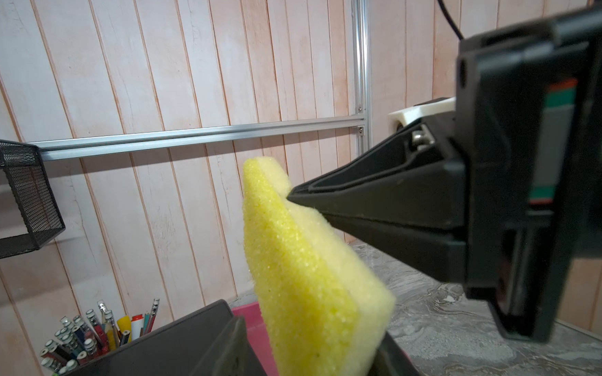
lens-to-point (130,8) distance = 43.2 cm
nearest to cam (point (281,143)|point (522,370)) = Point (522,370)
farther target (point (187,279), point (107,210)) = Point (187,279)
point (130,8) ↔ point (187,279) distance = 51.6 cm
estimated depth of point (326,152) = 69.7 cm
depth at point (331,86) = 67.5 cm
